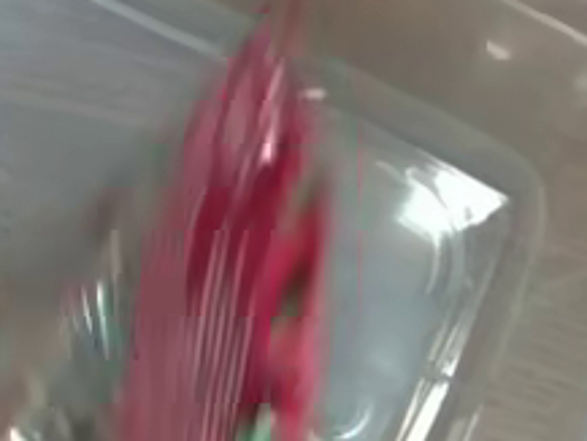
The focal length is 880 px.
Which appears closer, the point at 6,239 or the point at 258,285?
the point at 258,285

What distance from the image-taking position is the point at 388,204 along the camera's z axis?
27.2cm

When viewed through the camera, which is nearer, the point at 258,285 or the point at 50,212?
the point at 258,285

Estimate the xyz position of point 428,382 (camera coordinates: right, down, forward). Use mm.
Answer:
(40, 48, 259)

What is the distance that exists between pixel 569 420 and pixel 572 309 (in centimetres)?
3.4

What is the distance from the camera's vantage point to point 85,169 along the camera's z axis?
269mm

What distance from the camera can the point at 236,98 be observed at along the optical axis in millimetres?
272

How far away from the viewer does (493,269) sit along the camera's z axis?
0.882ft

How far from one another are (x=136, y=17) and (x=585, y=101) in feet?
0.467

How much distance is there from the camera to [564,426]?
0.260 metres

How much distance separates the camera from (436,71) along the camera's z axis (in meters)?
0.280

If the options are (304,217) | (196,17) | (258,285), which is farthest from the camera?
(196,17)

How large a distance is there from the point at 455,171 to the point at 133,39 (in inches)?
4.28

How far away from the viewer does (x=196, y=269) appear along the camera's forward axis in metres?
0.241

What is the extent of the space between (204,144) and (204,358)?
69mm

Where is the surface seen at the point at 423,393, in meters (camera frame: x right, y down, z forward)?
(0.038, 0.051, 0.258)

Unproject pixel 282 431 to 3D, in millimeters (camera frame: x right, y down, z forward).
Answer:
(-3, 57, 236)

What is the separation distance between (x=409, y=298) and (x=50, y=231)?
11.0 cm

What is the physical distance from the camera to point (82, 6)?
0.925ft

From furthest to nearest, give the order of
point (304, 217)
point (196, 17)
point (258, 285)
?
point (196, 17), point (304, 217), point (258, 285)

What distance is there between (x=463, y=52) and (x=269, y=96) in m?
0.061

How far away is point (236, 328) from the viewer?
23.3cm
